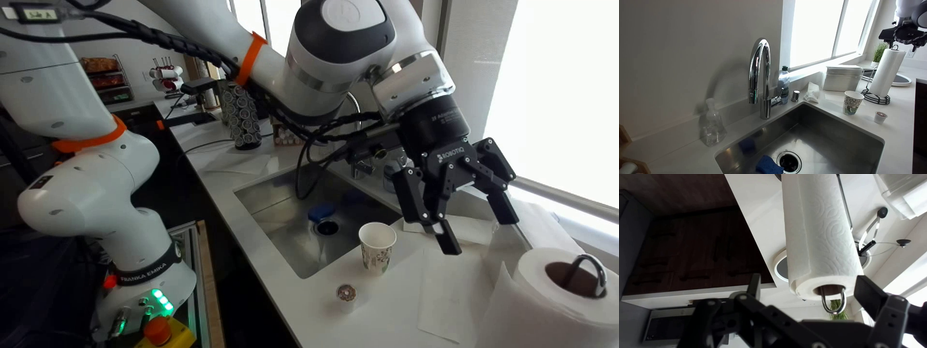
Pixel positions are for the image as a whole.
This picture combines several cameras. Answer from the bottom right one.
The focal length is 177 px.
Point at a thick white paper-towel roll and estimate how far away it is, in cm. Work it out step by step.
Location: (823, 229)
Endpoints: (786, 238), (851, 234)
Apparent size = sqrt((851 - 786)^2 + (238 - 234)^2) = 65 px
True size: about 9.0 cm
Distance from the camera = focal length * true size / apparent size = 177 * 9.0 / 65 = 24.5 cm
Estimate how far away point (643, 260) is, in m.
1.54
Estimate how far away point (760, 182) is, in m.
0.46
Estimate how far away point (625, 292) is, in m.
1.40
